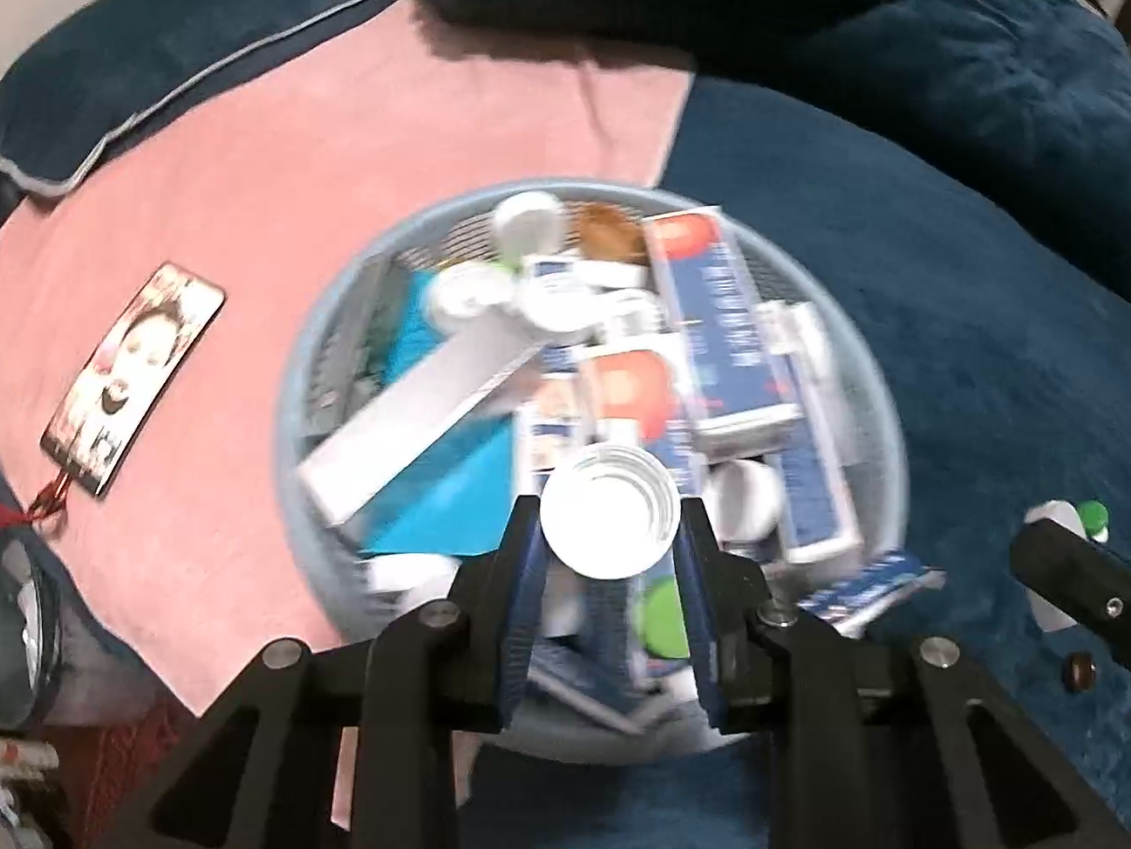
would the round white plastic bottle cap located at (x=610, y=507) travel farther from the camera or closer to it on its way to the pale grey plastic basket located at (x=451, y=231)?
farther
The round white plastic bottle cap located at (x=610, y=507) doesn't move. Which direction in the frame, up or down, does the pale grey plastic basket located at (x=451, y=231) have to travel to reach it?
down
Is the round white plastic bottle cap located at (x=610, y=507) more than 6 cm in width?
no
